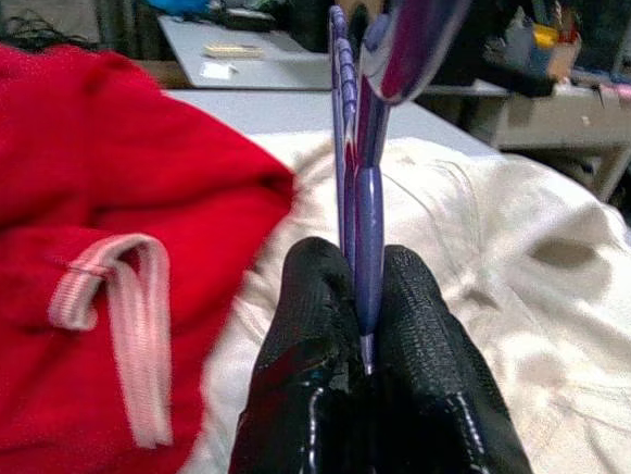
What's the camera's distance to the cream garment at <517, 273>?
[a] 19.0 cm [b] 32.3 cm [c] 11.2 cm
[b] 32.3 cm
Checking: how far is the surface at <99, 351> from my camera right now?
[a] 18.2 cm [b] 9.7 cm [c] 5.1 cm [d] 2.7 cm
[a] 18.2 cm
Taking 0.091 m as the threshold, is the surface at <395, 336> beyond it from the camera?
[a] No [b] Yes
[a] No
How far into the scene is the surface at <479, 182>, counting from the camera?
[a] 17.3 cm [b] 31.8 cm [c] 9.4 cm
[b] 31.8 cm
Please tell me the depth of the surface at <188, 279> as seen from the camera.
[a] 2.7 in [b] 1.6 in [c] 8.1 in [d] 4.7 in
[c] 8.1 in
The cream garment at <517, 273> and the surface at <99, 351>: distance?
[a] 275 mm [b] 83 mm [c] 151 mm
[a] 275 mm
